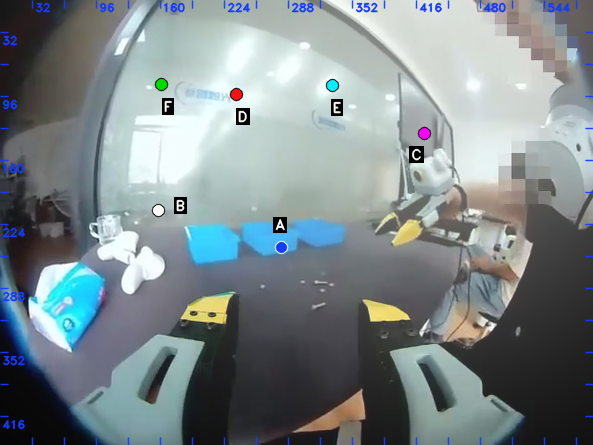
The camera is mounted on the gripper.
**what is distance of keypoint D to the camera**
roughly 25.9 inches

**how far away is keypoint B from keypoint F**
roughly 19.2 inches

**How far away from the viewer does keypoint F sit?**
roughly 18.5 inches

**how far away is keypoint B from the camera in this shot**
roughly 22.8 inches

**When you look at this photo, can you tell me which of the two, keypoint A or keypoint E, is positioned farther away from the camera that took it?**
keypoint E

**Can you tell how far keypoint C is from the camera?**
roughly 35.3 inches

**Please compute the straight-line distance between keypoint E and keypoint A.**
roughly 37.0 inches

